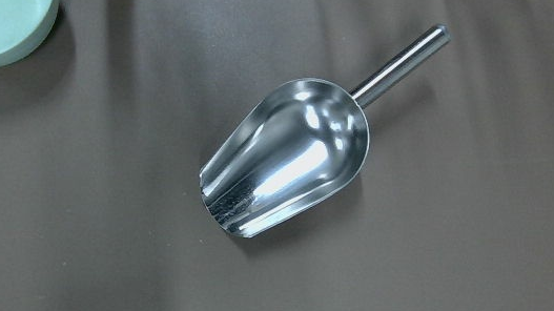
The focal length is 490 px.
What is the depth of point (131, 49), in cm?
44.3
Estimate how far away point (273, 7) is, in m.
0.45
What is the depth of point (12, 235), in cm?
41.1
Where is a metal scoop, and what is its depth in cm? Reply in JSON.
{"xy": [300, 146], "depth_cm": 40.8}
